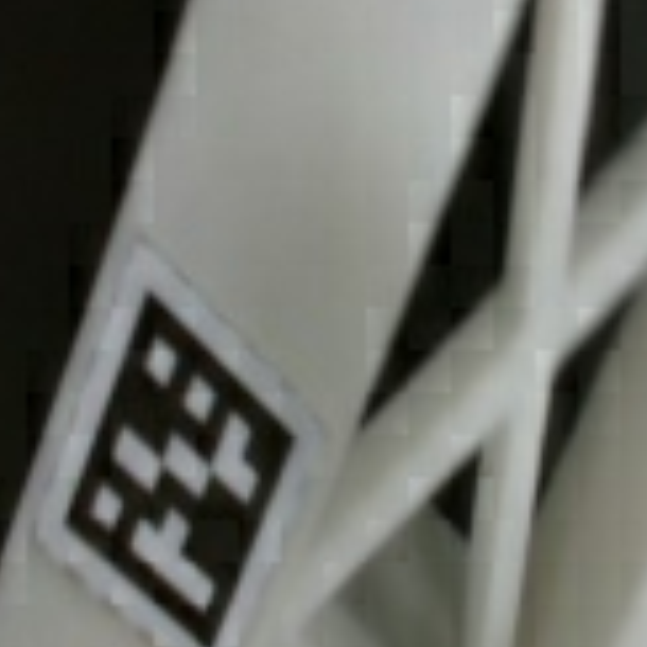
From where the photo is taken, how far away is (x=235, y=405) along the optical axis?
0.327ft

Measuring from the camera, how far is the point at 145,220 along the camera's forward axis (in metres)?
0.10

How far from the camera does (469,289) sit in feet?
0.63

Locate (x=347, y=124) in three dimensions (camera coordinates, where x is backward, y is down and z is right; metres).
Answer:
(-0.094, -0.012, 0.003)

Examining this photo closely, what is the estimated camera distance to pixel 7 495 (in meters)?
0.21

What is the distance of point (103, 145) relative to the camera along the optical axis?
195 millimetres

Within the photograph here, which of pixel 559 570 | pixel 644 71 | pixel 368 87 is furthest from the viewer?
pixel 644 71

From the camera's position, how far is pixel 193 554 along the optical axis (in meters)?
0.10

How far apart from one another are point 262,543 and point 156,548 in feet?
0.04

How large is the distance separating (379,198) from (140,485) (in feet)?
0.11

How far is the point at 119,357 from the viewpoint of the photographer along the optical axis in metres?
0.10

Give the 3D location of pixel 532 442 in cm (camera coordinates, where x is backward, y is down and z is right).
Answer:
(-11.1, 0.9, 2.8)

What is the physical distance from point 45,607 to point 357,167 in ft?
0.16

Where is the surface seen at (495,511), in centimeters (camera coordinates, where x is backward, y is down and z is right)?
(-11.5, 1.5, 2.4)

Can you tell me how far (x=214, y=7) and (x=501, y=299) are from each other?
0.05 metres

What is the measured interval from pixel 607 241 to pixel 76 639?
0.235 ft

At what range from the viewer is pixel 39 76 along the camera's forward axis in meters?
0.19

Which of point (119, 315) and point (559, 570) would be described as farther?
point (559, 570)

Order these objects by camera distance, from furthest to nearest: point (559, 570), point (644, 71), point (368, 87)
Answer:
point (644, 71)
point (559, 570)
point (368, 87)

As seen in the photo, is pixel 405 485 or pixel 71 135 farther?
pixel 71 135

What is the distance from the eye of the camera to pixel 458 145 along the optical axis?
9.5 cm

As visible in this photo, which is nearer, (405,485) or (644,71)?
(405,485)

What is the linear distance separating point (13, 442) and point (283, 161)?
5.35 inches
